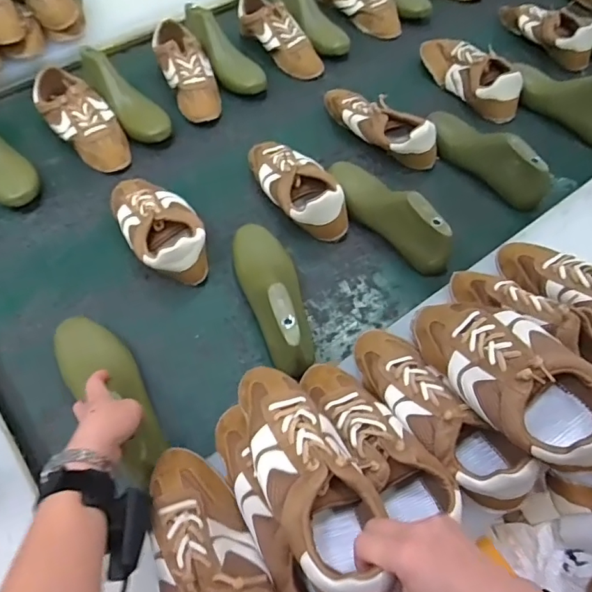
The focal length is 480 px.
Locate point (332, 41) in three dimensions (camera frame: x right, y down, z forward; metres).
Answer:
(0.074, -0.497, 0.991)

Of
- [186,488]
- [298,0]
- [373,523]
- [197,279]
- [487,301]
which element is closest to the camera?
[373,523]

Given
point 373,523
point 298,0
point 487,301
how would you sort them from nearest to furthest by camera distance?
1. point 373,523
2. point 487,301
3. point 298,0

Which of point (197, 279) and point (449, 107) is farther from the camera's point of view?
point (449, 107)

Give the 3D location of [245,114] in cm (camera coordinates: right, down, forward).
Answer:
(-9.3, -33.7, 93.4)

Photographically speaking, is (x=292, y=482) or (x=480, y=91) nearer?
(x=292, y=482)

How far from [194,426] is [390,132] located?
0.632m

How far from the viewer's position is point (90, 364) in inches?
22.98

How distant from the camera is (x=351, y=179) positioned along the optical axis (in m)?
0.754

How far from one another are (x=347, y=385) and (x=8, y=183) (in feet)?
2.108

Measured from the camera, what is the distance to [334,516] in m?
0.408

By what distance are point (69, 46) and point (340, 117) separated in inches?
22.03

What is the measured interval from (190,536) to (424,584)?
22.0 centimetres

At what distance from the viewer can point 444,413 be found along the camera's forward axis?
46.7cm

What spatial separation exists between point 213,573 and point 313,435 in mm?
146

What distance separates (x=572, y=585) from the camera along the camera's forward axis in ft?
2.421

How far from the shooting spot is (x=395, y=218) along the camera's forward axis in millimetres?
703

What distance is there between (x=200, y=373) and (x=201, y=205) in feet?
1.044

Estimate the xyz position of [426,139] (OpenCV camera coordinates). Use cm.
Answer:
(21.5, -25.2, 80.4)

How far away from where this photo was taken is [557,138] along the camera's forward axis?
3.012ft

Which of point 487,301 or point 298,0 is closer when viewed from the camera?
point 487,301

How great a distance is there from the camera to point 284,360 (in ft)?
1.958

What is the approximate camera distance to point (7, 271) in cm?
73.7
